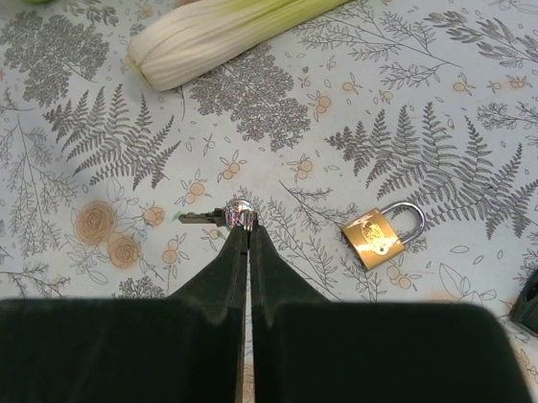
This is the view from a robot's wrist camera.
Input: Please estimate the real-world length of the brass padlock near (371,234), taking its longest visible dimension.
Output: 5.7 centimetres
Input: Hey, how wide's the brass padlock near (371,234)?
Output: 3.5 centimetres
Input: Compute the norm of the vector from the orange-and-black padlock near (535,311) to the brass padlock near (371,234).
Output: 10.6 centimetres
